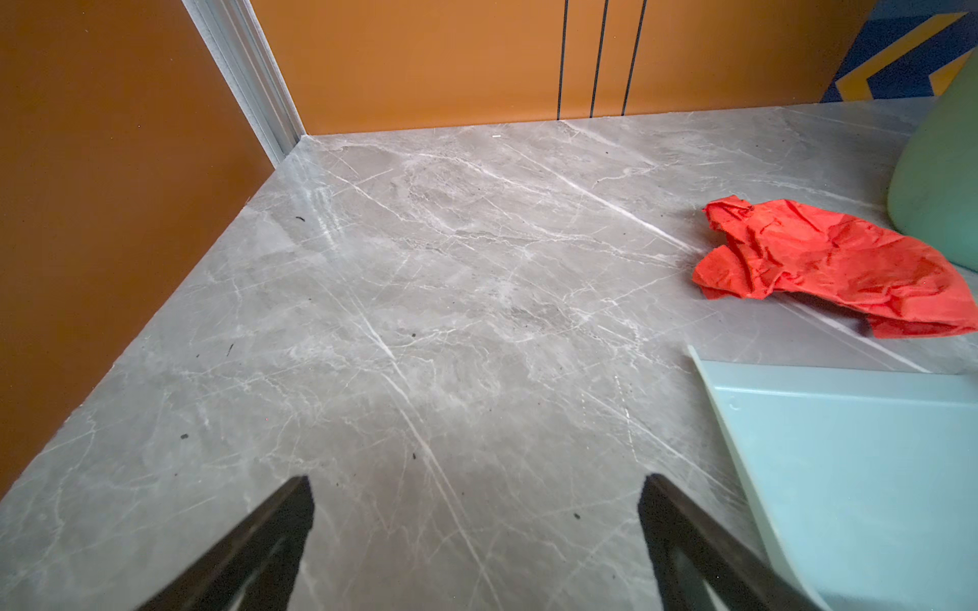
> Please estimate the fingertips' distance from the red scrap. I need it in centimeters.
~23.9 cm
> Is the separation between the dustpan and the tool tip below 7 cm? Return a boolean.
False
